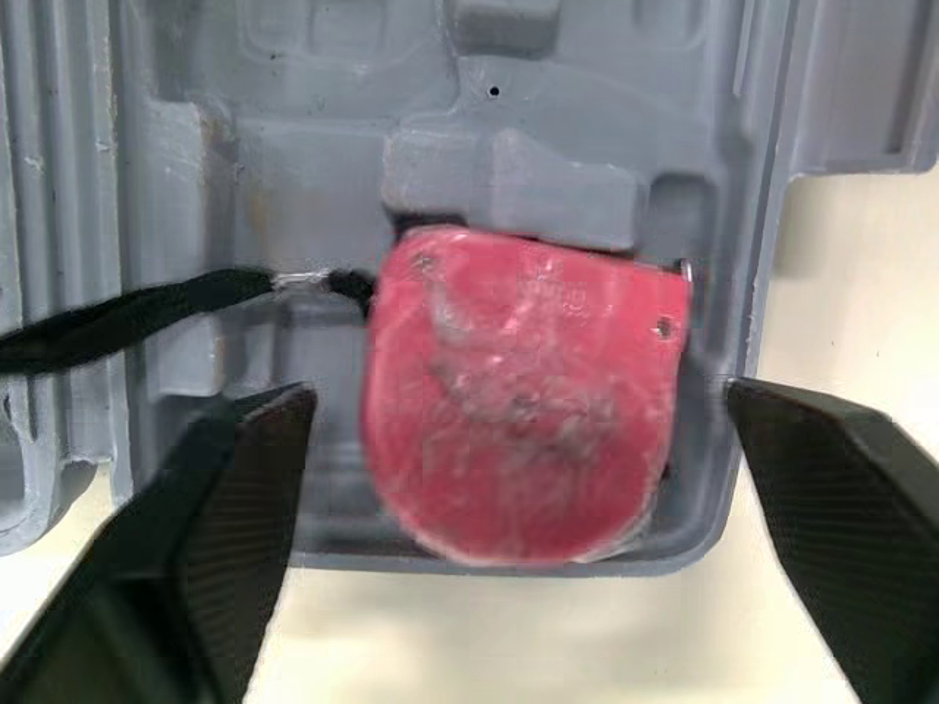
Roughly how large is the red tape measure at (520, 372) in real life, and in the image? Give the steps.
Physical size ≈ 5.6 cm
Edges: (495, 565), (538, 243)
Size in pixels = sqrt((538 - 495)^2 + (565 - 243)^2) = 325 px
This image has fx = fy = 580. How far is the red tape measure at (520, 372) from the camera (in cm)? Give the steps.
Depth = focal length * physical size / size in pixels = 580 * 5.6 / 325 = 10.0 cm
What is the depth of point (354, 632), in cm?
12.6
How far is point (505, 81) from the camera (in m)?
0.107
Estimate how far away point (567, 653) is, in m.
0.132
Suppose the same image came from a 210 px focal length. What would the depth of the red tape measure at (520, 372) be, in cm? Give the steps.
Depth = focal length * physical size / size in pixels = 210 * 5.6 / 325 = 3.6 cm
